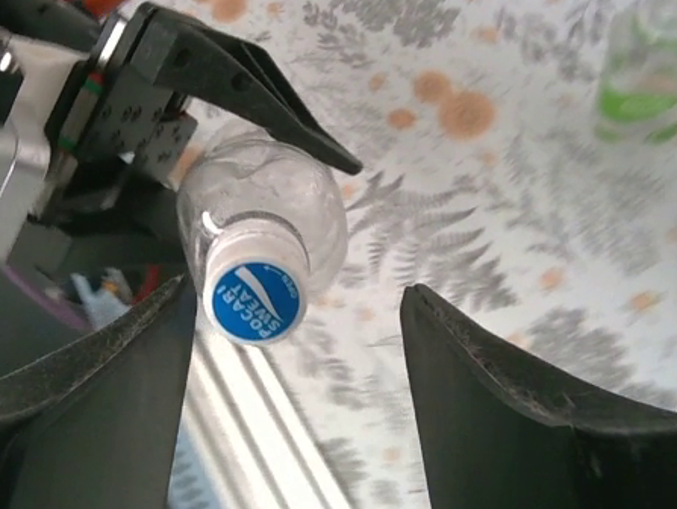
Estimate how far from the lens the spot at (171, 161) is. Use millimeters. Looks like 290 millimeters.
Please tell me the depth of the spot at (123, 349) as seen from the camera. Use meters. Its depth is about 0.095 meters.
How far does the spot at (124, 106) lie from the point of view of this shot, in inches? I'd estimate 8.5 inches.
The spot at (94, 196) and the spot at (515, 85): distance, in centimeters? Roughly 37.8 centimeters.
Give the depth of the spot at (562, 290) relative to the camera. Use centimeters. Maybe 45.5 centimeters.
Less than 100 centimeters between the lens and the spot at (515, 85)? yep
